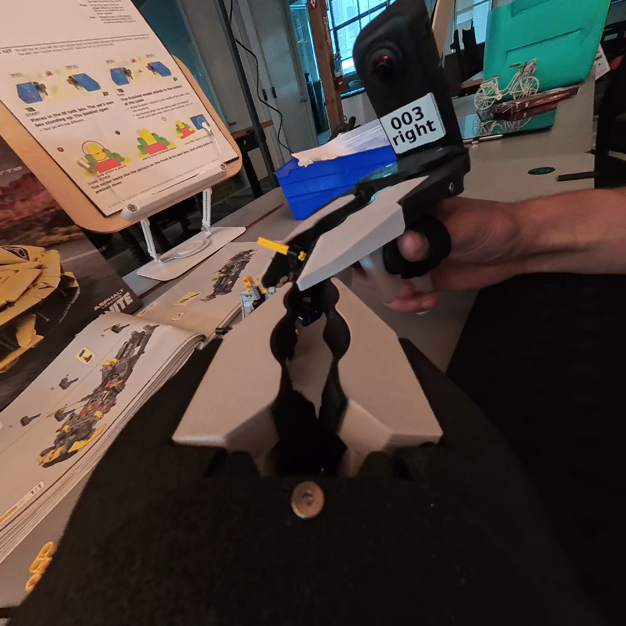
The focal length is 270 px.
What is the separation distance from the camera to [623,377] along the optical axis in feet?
0.516

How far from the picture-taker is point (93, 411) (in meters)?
0.275

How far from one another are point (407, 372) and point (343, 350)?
22 mm

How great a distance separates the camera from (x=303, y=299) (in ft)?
0.433

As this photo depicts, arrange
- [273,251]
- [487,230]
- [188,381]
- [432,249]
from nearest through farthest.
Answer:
[188,381] → [432,249] → [487,230] → [273,251]

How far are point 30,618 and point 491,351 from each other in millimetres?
230

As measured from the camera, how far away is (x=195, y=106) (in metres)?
0.513

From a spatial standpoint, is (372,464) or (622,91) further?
(622,91)

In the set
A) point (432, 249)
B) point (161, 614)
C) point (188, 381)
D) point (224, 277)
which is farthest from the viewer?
point (224, 277)

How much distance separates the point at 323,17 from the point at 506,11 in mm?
3804

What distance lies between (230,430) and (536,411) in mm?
178

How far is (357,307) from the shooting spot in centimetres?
11.2

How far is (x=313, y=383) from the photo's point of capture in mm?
238

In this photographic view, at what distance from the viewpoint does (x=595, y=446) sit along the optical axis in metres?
0.136

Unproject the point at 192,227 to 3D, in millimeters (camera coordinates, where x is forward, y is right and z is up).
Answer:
(2706, -1226, 869)

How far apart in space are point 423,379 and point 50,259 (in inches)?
18.68

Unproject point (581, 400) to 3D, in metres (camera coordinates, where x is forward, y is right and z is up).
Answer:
(0.154, 0.155, -0.051)

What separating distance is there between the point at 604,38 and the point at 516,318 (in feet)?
19.902

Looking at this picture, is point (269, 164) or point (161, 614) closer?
point (161, 614)

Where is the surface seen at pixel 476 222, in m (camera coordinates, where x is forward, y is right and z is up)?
(0.181, 0.111, 0.061)

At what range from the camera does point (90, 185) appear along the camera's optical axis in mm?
402

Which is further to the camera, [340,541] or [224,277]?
[224,277]

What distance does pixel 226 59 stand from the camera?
387.4 centimetres
